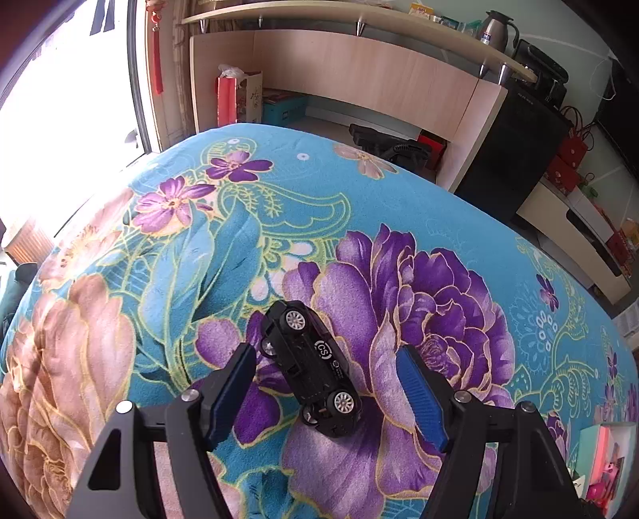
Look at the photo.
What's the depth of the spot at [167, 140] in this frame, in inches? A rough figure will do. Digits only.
37

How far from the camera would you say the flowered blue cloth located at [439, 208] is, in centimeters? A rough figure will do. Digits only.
24

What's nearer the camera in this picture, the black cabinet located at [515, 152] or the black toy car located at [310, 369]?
black toy car

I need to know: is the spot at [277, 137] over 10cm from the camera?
Yes

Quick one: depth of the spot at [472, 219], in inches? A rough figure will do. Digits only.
9

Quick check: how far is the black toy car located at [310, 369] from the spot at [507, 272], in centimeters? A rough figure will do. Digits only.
22

